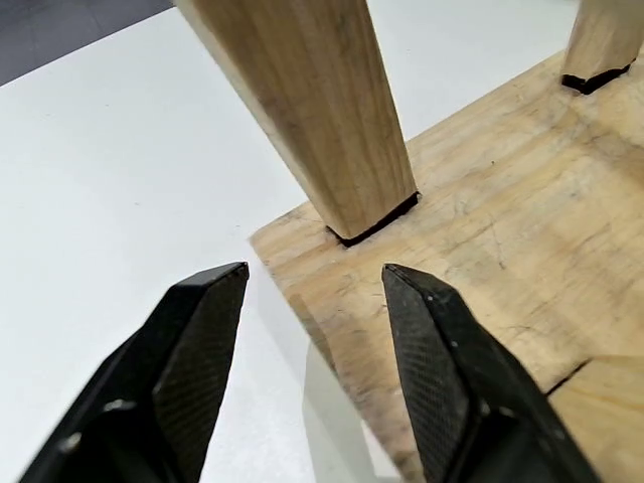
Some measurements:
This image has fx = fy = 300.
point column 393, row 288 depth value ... 3 in
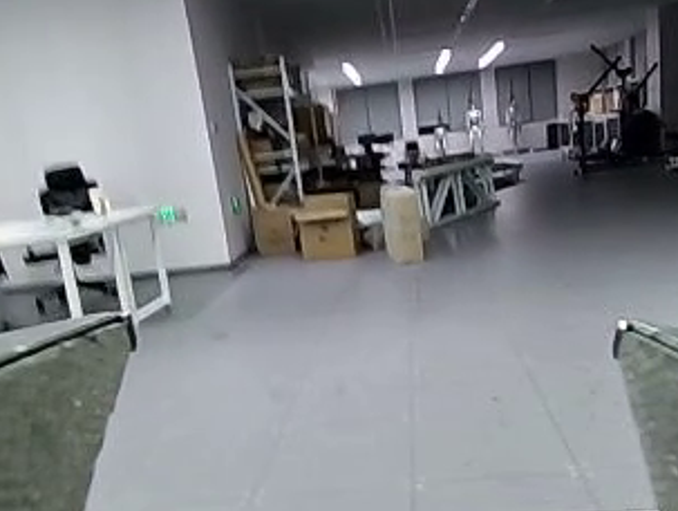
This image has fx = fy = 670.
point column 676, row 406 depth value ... 3 in
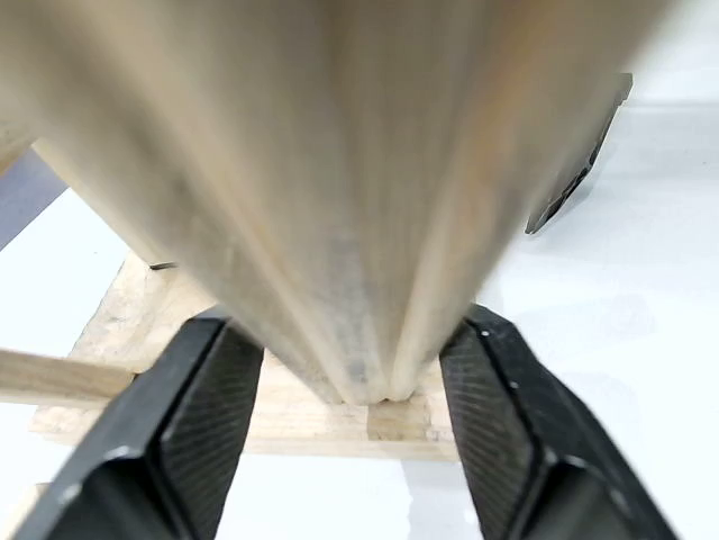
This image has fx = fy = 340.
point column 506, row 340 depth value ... 3 in
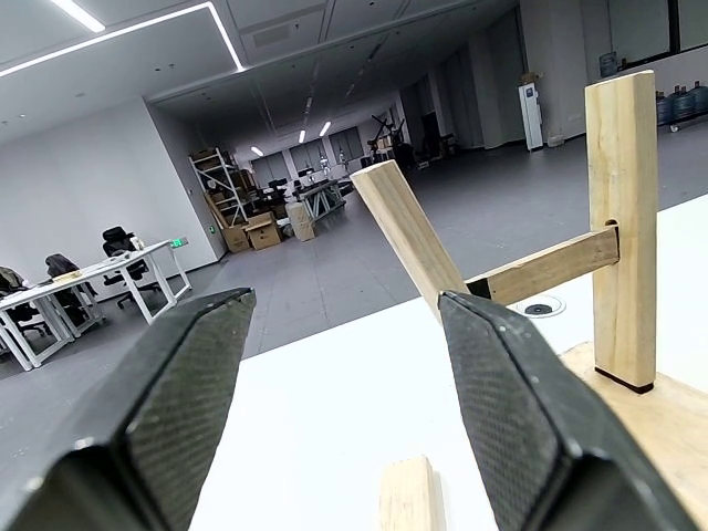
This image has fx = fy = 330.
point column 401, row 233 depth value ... 7 in
